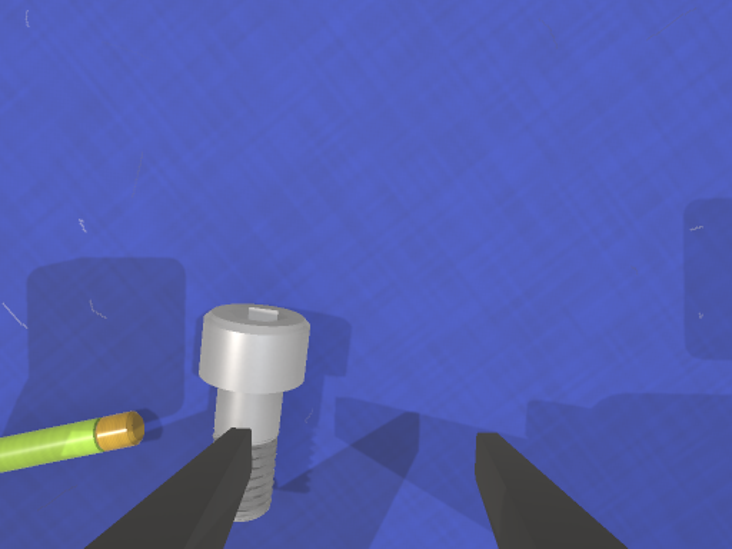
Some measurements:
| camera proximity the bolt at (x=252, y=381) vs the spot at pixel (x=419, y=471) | The bolt at (x=252, y=381). |
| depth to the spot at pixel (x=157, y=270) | 14.1 centimeters. |
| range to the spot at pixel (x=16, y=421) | 14.6 centimeters. |
